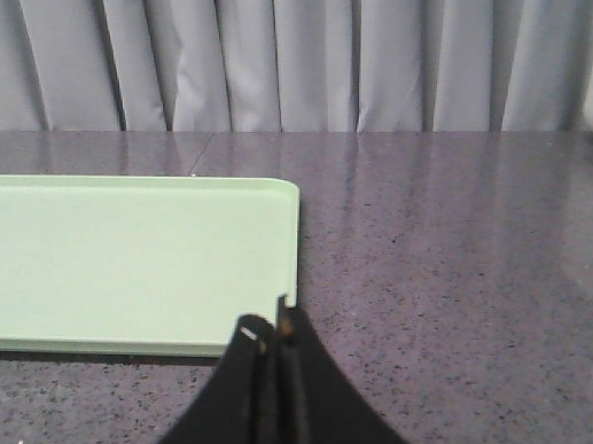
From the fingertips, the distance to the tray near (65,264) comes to 30 cm.
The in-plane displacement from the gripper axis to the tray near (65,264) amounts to 14 cm to the left and 10 cm down.
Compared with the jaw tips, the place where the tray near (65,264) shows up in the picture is higher.
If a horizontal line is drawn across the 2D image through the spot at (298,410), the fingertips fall above it.
